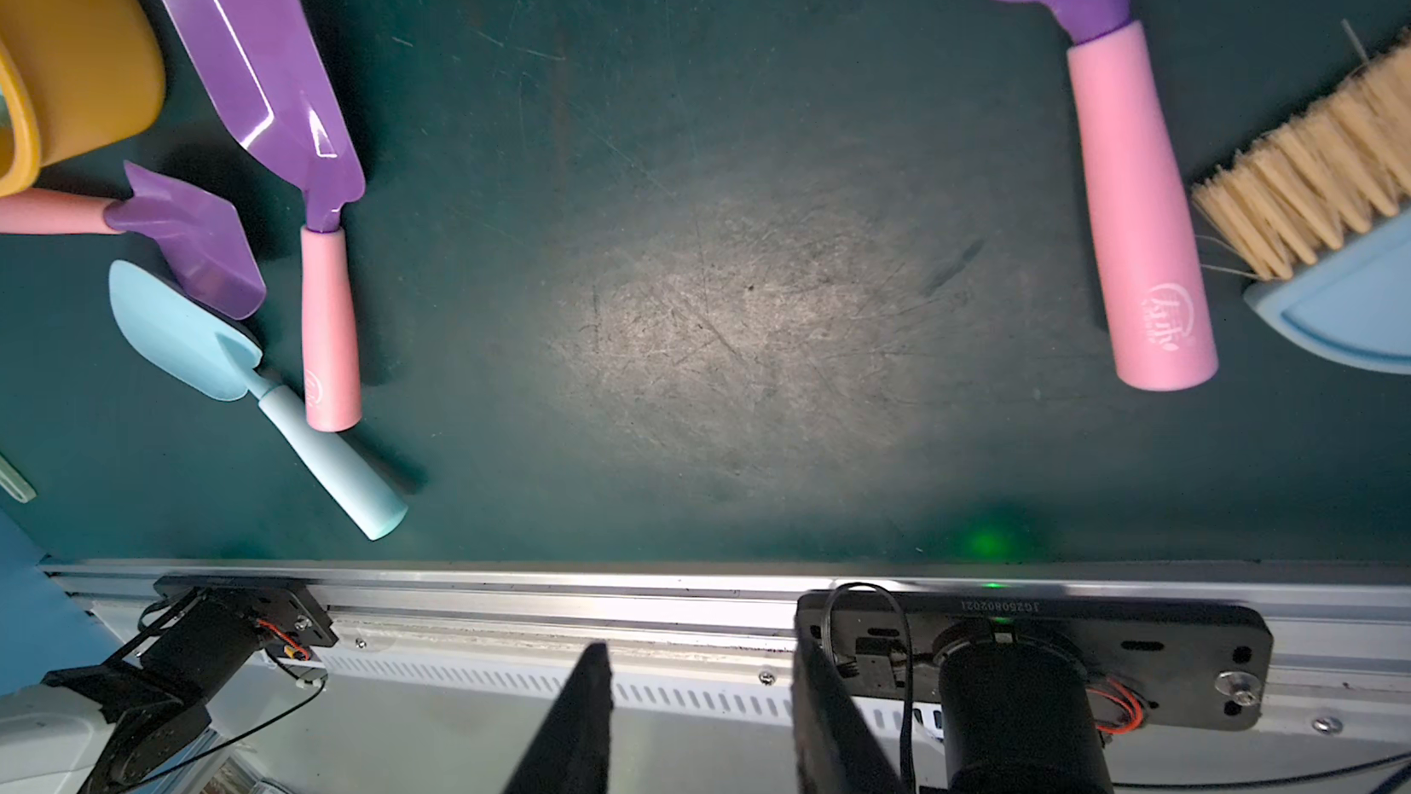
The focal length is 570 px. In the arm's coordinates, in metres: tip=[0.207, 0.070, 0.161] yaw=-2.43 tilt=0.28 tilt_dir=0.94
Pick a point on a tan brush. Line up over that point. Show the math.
Tan brush: pixel (1350, 147)
Spot straight below the gripper: (801, 290)
Error right in the image ≈ 0.144 m
Error up in the image ≈ 0.060 m
Image right, in the arm's axes = (cos(yaw), sin(yaw)) = (cos(-2.43), sin(-2.43)) = (-0.757, -0.653)
Image up, in the arm's axes = (-sin(yaw), cos(yaw)) = (0.653, -0.757)
Move = error right × image right + error up × image up = 0.144 × (-0.757, -0.653) + 0.060 × (0.653, -0.757) = (-0.070, -0.139) m
New position = tip + move = (0.207, 0.070) + (-0.070, -0.139) = (0.137, -0.069) m
Distance to move = √((-0.070)² + (-0.139)²) = 0.156 m
Already lined up (within 0.02 m)? 0.156 ≥ 0.02, so no
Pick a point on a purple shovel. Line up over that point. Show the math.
Purple shovel: pixel (231, 6)
Spot straight below the gripper: (801, 290)
Error right in the image ≈ -0.222 m
Error up in the image ≈ 0.091 m
Image right, in the arm's axes = (cos(yaw), sin(yaw)) = (cos(-2.43), sin(-2.43)) = (-0.757, -0.653)
Image up, in the arm's axes = (-sin(yaw), cos(yaw)) = (0.653, -0.757)
Move = error right × image right + error up × image up = -0.222 × (-0.757, -0.653) + 0.091 × (0.653, -0.757) = (0.227, 0.076) m
New position = tip + move = (0.207, 0.070) + (0.227, 0.076) = (0.434, 0.146) m
Distance to move = √(0.227² + 0.076²) = 0.239 m
Already lined up (within 0.02 m)? 0.239 ≥ 0.02, so no
